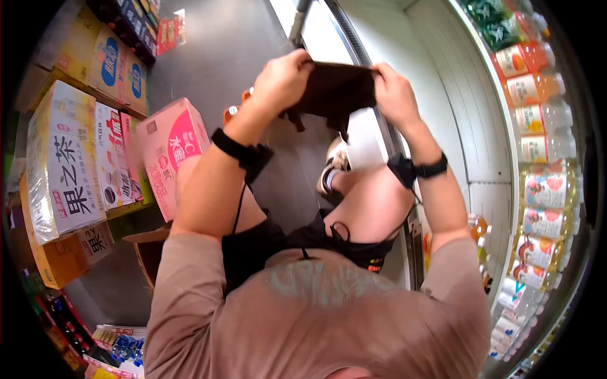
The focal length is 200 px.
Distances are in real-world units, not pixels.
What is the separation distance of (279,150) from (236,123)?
64.3 centimetres

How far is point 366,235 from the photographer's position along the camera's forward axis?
434 mm

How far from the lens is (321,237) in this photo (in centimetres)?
49.6

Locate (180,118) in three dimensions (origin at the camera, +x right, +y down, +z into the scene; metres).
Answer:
(-0.432, -0.222, 0.573)

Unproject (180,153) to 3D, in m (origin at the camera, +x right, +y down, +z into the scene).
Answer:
(-0.428, -0.094, 0.586)

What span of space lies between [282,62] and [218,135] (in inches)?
5.74

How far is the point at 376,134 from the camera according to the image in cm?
55.5

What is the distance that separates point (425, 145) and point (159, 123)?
79.5cm

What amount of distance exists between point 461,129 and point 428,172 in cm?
69.1

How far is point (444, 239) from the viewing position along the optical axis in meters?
0.28

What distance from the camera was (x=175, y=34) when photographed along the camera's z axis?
2.327 feet

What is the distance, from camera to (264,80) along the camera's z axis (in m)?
0.26

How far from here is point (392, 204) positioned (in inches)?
16.35

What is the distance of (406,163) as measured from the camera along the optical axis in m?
0.31

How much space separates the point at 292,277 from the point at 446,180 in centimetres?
30.4

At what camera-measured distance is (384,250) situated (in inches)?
18.43

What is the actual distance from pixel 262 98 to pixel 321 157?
675mm

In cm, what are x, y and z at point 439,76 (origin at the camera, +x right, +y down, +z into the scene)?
(63.3, -47.9, 62.5)
